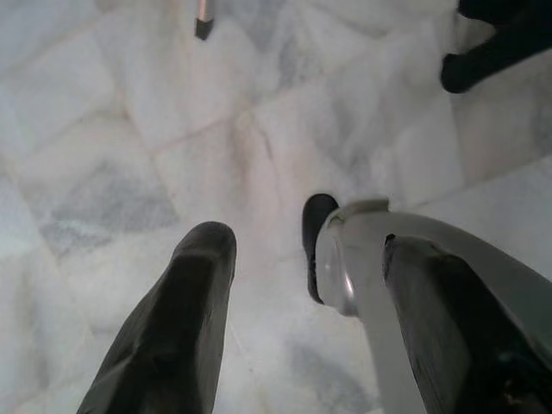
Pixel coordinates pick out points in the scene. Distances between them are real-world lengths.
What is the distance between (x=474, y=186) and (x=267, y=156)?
0.383 metres

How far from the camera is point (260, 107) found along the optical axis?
0.655 m

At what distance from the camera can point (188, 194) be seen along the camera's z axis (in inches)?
26.18

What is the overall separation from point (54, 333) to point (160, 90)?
1.684 feet

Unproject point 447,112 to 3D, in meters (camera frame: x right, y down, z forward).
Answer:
(0.308, -0.174, 0.642)

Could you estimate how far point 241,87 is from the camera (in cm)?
65.6

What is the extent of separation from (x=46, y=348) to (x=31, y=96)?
19.27 inches

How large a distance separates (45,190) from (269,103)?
0.464 meters

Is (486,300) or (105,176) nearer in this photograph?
(486,300)

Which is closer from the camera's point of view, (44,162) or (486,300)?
(486,300)

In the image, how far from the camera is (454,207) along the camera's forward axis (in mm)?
643

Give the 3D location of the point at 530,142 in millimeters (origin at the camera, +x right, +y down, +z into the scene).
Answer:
(460, -118, 640)

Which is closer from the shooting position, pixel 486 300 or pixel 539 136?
pixel 486 300

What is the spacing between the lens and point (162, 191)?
2.190ft

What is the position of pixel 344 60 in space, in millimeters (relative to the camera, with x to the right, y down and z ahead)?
(122, -270, 647)

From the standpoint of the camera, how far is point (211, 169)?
0.662m

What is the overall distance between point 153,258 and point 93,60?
39.4 centimetres

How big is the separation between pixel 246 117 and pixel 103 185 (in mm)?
302

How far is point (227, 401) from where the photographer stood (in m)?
0.667

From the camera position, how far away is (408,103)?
2.111 feet

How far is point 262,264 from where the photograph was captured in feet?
2.160
